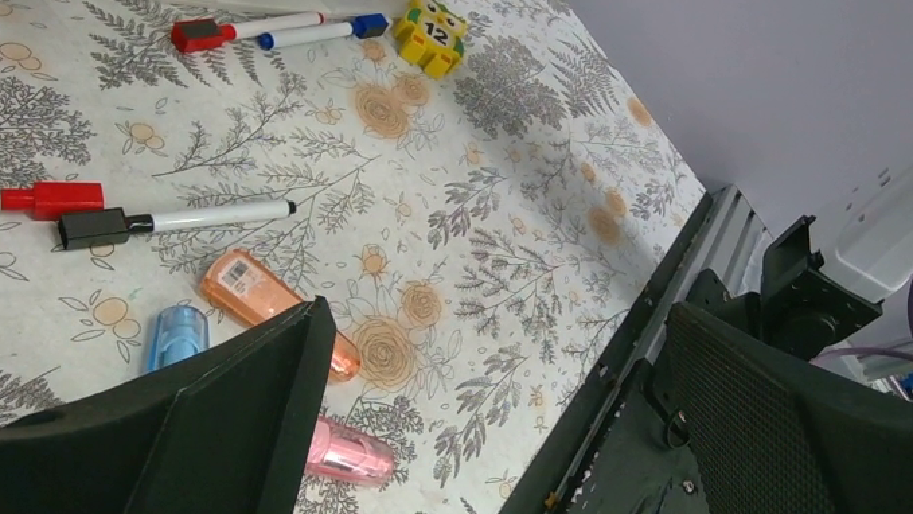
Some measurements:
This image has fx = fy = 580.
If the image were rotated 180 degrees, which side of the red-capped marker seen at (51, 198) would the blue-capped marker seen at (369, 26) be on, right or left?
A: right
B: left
B: left
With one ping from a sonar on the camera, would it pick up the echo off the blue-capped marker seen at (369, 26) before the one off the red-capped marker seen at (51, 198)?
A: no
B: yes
A: no
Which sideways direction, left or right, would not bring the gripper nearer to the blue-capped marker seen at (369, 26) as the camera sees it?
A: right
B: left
A: right
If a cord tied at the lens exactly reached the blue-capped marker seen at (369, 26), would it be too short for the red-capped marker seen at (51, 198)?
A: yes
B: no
B: no
